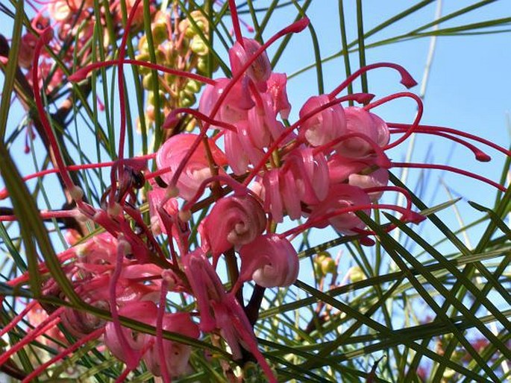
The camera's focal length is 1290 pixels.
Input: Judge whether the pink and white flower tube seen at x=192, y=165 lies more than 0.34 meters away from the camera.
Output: no
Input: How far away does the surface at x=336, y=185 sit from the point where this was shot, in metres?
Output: 0.20
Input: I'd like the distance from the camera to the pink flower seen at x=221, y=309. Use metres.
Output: 0.19
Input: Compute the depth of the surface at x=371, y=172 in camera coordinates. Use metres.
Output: 0.21
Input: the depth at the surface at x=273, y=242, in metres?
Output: 0.19
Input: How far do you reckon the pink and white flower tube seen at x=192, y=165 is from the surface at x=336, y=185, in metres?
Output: 0.02
